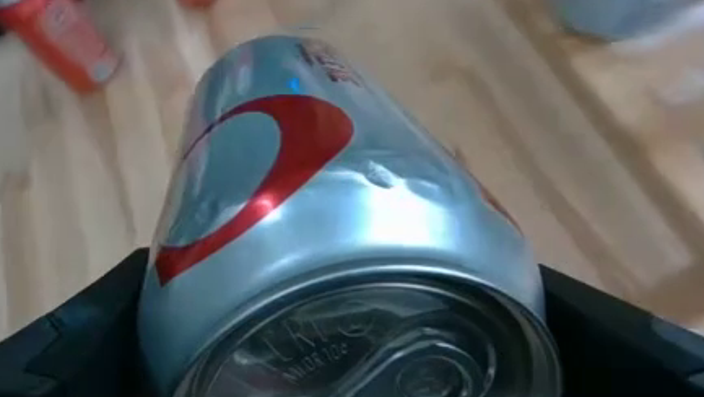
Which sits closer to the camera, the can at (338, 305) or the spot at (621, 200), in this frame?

The can at (338, 305)

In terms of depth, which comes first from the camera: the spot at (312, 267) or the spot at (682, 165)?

The spot at (312, 267)

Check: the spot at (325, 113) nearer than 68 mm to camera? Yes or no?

No

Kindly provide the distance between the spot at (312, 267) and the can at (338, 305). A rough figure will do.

6 mm

